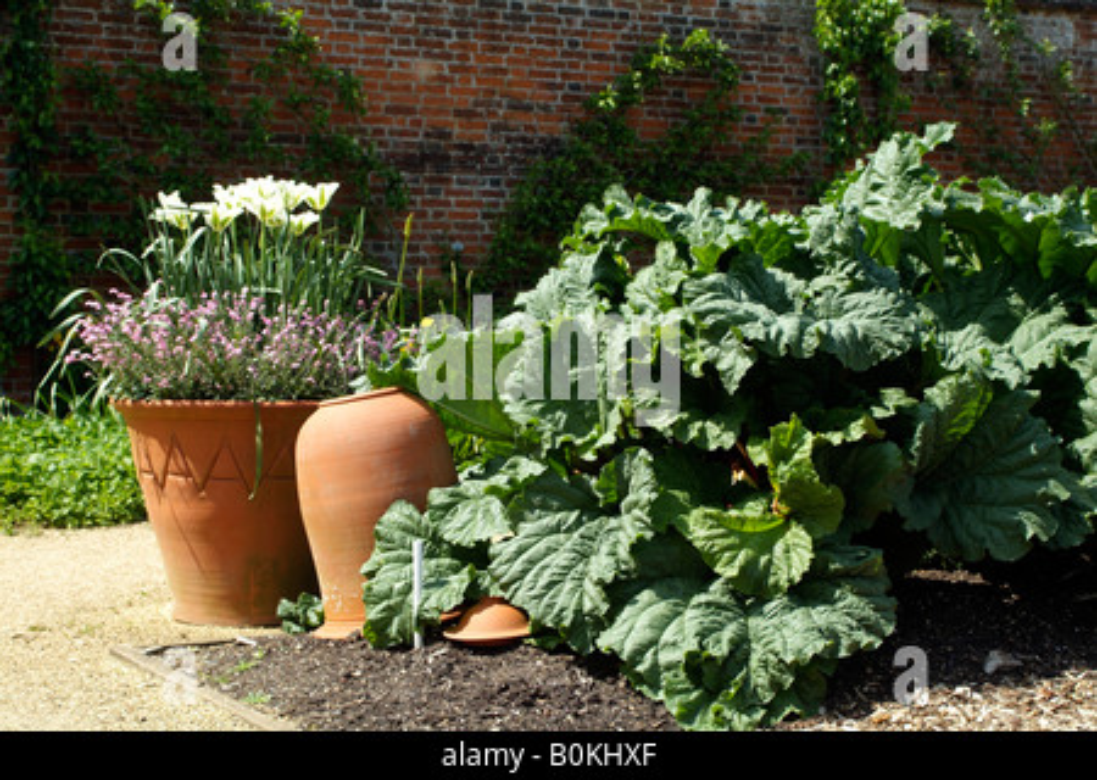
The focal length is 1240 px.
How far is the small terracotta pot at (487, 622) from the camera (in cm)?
334.0
